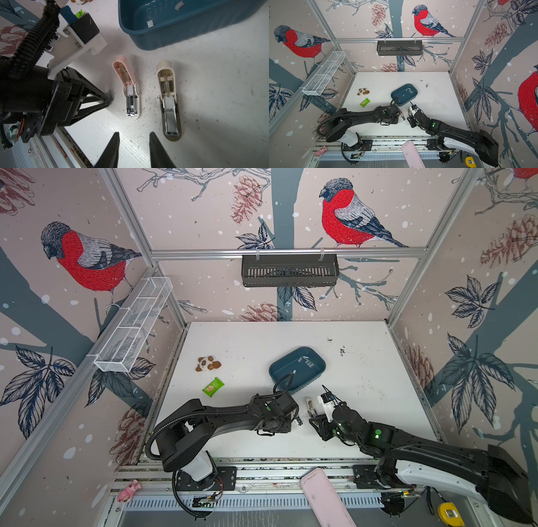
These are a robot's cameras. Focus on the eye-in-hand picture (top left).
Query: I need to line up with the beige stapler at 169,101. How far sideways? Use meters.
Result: Right by 0.056 m
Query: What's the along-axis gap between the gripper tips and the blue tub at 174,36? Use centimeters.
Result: 12.2 cm
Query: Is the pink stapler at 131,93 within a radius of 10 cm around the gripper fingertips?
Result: Yes
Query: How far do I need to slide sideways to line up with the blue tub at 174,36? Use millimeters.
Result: Right by 74 mm
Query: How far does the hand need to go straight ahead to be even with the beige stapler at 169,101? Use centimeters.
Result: 5.5 cm
